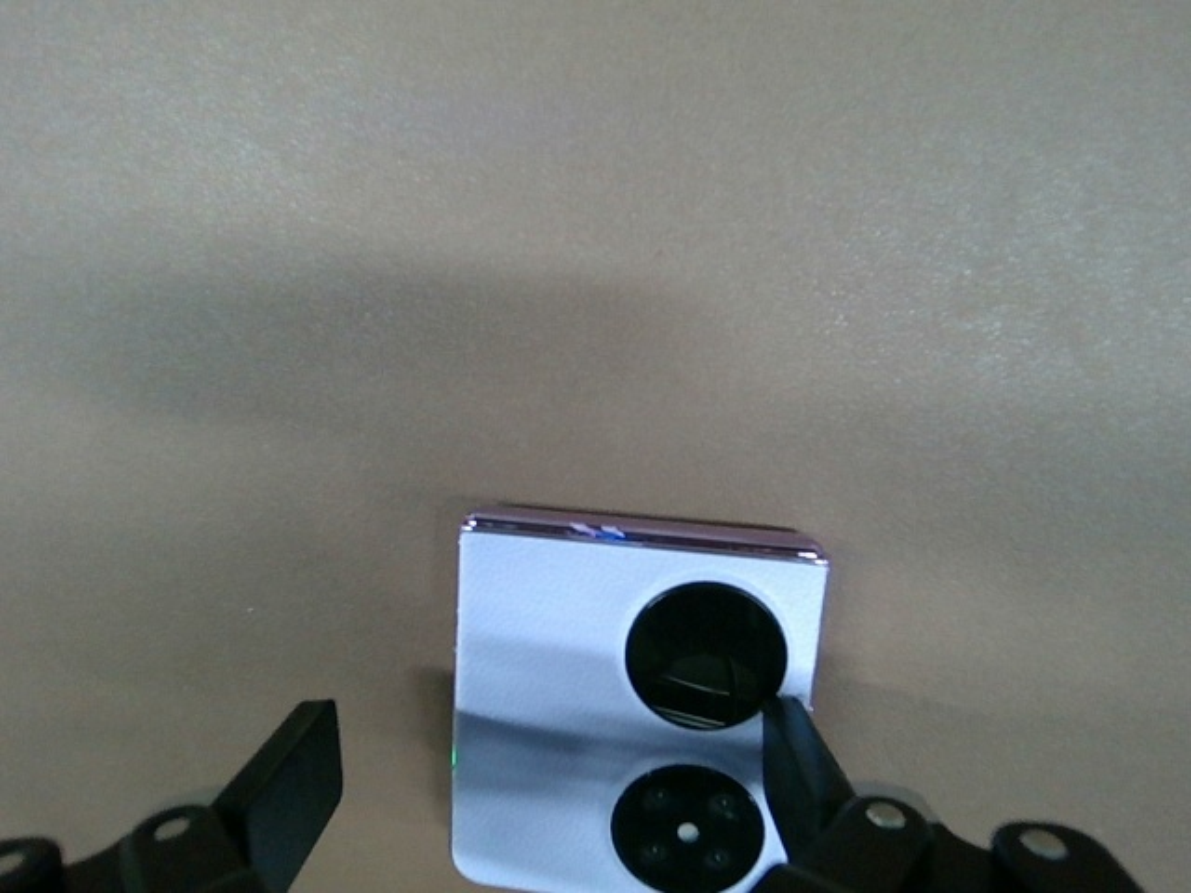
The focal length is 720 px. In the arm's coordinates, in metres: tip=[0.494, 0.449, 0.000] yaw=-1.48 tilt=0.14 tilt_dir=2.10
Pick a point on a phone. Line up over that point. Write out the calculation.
Phone: pixel (639, 700)
Going straight down, the gripper lands at: (552, 711)
Offset right in the picture ≈ 0.020 m
Offset up in the picture ≈ 0.013 m
Picture right, in the arm's axes = (cos(yaw), sin(yaw)) = (cos(-1.48), sin(-1.48)) = (0.091, -0.996)
Picture up, in the arm's axes = (-sin(yaw), cos(yaw)) = (0.996, 0.091)
Move = offset right × picture right + offset up × picture up = 0.020 × (0.091, -0.996) + 0.013 × (0.996, 0.091) = (0.015, -0.019) m
New position = tip + move = (0.494, 0.449) + (0.015, -0.019) = (0.509, 0.430) m
Length of the move = √(0.015² + (-0.019)²) = 0.024 m
Lined up before the move (within 0.02 m)? 0.024 ≥ 0.02, so no
